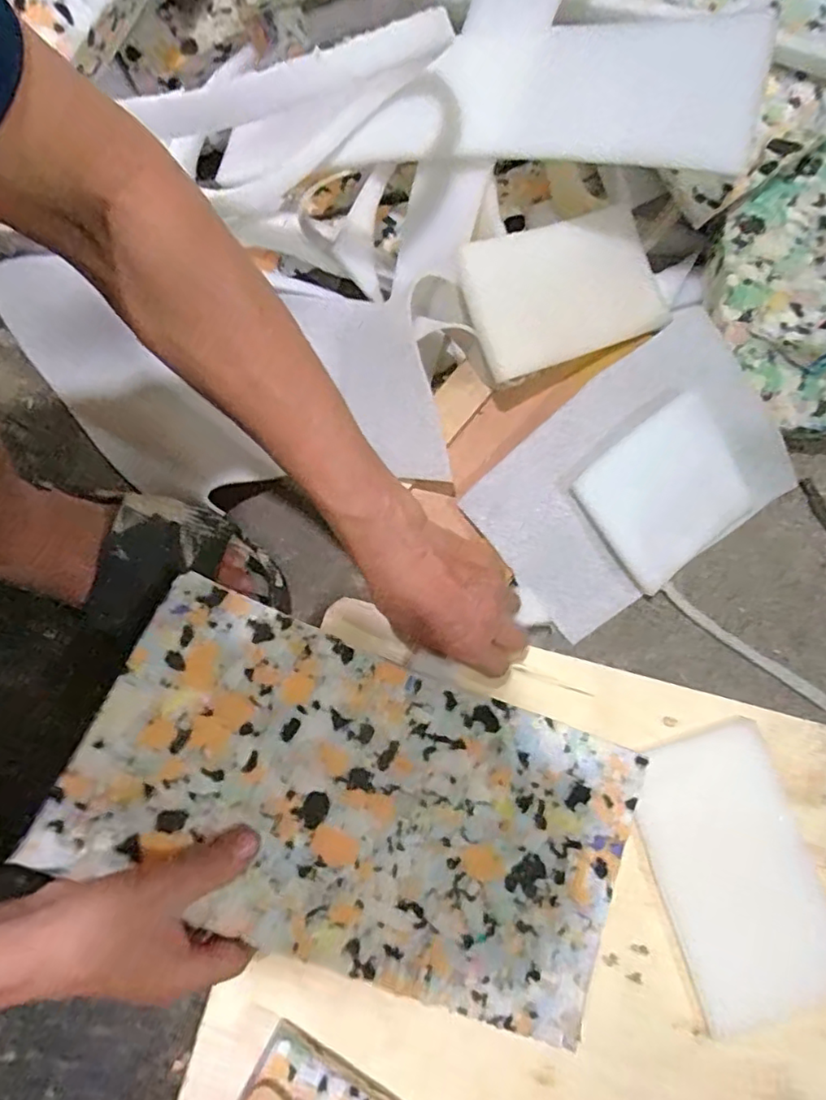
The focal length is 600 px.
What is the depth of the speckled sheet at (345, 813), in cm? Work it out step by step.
Edge pixels: (92, 721), (611, 902)
Real span ≈ 35.2 cm
Span in pixels = √((611 - 92)² + (902 - 721)²) = 550 px
Distance from the camera = focal length · real span / span in pixels = 600 · 35.2 / 550 = 38.4 cm
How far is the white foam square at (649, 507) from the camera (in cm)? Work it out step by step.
Edge pixels: (601, 538), (725, 438)
Real span ≈ 12.9 cm
Span in pixels = √((725 - 601)² + (538 - 438)²) = 159 px
Distance from the camera = focal length · real span / span in pixels = 600 · 12.9 / 159 = 48.7 cm
